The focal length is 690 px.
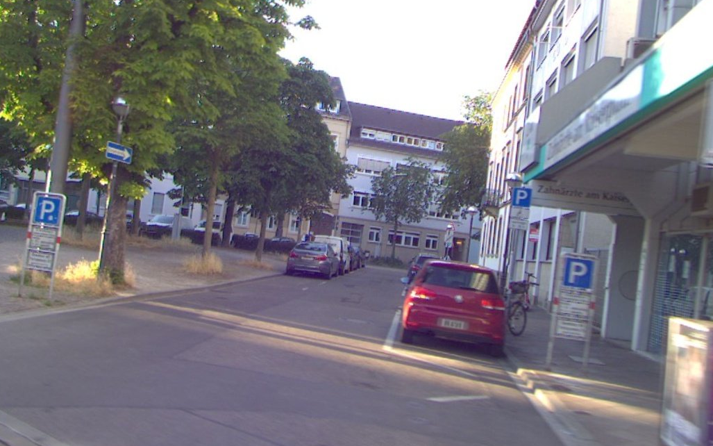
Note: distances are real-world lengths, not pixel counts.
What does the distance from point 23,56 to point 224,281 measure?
370 inches

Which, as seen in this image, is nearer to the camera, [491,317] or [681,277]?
[491,317]

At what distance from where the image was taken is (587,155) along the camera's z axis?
11.7m

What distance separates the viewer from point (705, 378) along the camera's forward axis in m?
4.49

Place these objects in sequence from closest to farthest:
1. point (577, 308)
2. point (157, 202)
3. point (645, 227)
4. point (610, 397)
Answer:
point (610, 397)
point (577, 308)
point (645, 227)
point (157, 202)

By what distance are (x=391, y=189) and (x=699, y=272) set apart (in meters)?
49.9

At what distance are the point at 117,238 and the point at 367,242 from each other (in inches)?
2220

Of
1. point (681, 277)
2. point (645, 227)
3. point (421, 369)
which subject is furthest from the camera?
point (645, 227)

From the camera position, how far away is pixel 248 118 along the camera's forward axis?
2086cm

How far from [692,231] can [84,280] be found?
1111 centimetres

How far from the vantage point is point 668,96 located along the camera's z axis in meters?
7.55

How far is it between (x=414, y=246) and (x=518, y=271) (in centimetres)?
3929

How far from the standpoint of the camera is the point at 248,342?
9.68 meters

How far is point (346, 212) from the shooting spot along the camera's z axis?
2723 inches

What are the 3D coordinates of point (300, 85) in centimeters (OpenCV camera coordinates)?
(-233, -541, 2808)

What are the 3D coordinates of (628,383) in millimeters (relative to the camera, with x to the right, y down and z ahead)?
(3853, 2204, 10027)

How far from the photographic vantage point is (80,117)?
1269 cm

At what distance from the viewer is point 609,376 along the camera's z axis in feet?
34.5

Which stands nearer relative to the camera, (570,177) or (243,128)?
(570,177)

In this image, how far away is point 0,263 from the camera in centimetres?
1591

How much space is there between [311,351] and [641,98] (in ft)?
17.1

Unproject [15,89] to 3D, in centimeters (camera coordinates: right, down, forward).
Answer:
(-696, -261, 1355)

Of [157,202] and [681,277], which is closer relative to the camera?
[681,277]
